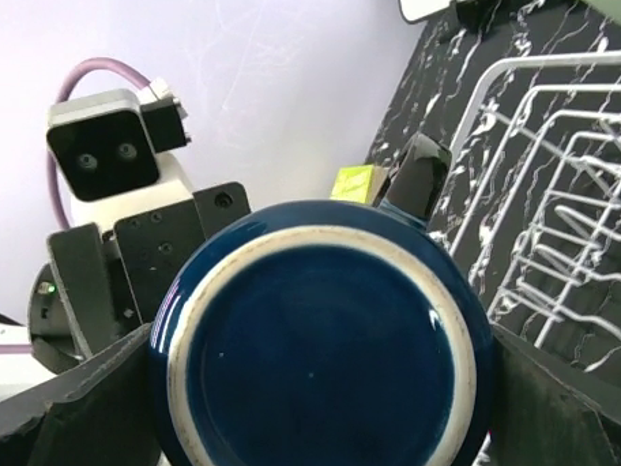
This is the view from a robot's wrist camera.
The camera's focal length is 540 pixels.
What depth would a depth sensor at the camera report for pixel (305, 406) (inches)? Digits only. 4.6
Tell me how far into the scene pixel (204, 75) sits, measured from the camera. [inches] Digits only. 29.0
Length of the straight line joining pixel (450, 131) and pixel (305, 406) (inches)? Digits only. 22.1
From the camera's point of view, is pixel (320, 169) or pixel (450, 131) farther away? pixel (320, 169)
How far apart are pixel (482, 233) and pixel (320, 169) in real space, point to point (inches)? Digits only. 13.9
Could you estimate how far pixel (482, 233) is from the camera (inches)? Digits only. 20.5
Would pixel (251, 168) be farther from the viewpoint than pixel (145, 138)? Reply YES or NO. YES
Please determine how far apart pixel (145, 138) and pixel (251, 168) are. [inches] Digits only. 21.5
